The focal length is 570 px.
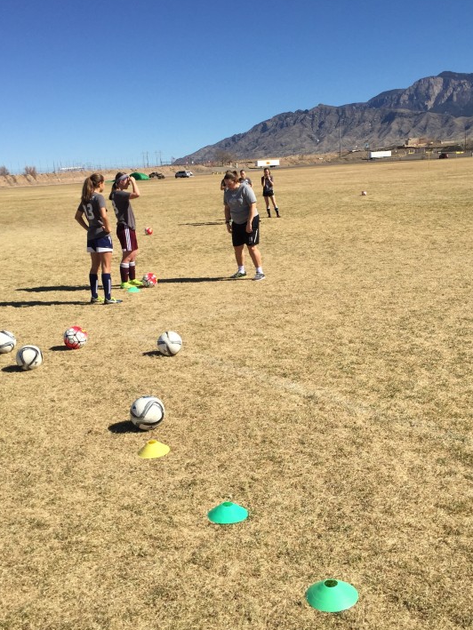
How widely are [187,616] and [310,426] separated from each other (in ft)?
7.82

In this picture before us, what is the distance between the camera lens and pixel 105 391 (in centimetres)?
652

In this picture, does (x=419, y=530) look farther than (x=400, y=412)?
No

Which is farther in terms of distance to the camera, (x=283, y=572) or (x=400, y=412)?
(x=400, y=412)

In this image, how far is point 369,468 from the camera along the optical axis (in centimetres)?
450

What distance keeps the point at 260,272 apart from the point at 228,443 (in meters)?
7.22

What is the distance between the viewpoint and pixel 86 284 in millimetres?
12908

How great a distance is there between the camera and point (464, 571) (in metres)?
3.35

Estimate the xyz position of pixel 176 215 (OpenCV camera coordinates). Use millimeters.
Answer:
(-2902, -4834, 27757)

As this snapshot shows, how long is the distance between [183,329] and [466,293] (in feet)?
16.0

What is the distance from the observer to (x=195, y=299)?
35.3 ft

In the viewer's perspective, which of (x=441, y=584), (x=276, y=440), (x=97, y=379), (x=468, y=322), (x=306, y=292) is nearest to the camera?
(x=441, y=584)

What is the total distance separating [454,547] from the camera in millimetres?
3557

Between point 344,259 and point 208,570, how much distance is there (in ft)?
35.4

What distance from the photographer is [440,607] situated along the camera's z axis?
122 inches

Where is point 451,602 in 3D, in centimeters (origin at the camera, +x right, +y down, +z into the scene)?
(117, 157, 313)

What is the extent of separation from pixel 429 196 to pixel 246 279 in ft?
56.1

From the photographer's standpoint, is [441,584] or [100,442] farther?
[100,442]

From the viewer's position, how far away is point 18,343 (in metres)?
8.68

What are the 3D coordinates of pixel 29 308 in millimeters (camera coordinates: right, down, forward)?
(-3854, -121, 10818)

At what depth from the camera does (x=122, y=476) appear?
466 centimetres

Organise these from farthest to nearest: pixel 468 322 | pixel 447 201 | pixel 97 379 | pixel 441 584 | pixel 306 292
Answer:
1. pixel 447 201
2. pixel 306 292
3. pixel 468 322
4. pixel 97 379
5. pixel 441 584

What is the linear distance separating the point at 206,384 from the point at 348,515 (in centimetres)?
287
